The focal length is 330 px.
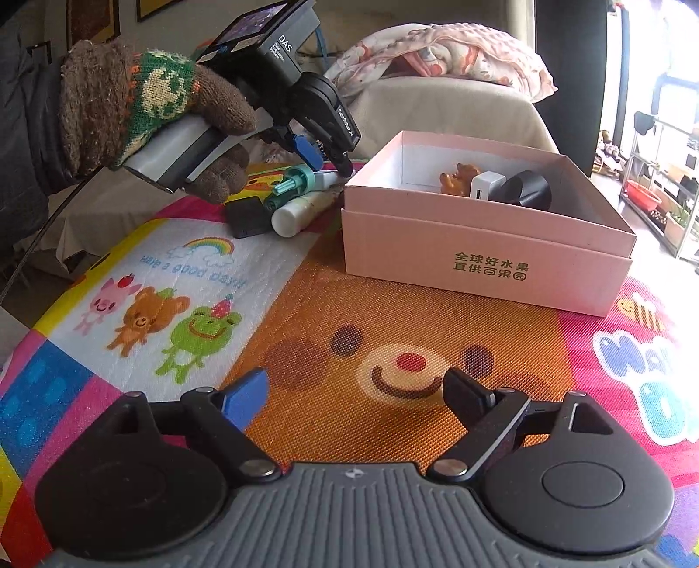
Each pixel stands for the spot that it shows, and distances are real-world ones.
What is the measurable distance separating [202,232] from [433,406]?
0.882 ft

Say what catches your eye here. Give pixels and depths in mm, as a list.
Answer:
- pink box (485,249): 188 mm
- black case (247,216): 309 mm
- bright cartoon play mat (350,332): 192 mm

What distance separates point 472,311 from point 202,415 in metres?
0.172

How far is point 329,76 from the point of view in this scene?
1.580 ft

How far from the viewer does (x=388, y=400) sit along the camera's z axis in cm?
15.6

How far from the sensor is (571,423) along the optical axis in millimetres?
67

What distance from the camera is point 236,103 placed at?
0.177 m

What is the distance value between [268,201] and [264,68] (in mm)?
130

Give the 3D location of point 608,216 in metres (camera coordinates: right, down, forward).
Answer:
(0.192, -0.059, 0.185)

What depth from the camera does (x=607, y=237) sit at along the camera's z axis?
0.505 ft

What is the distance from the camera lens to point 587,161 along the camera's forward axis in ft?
2.592

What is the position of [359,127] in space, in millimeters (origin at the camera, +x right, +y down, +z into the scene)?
(8, -246, 434)

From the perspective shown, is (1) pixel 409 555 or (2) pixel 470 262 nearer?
(1) pixel 409 555

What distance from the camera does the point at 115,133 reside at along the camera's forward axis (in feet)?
0.429

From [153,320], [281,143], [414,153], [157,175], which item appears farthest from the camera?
[414,153]

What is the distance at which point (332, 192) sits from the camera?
1.040ft

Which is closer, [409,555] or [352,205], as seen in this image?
[409,555]

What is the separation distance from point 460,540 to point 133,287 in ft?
0.941
